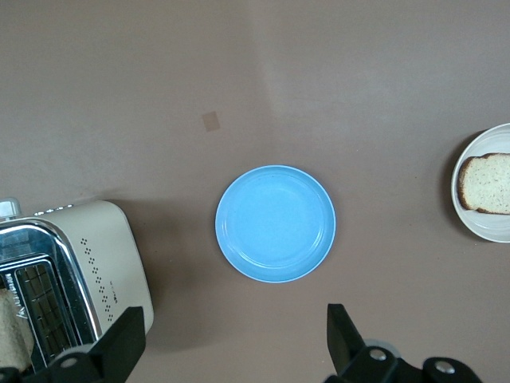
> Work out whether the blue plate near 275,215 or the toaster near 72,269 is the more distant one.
blue plate
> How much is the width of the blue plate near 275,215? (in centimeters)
19.9
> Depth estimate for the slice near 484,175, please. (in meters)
0.504
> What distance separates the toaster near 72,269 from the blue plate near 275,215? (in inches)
11.9
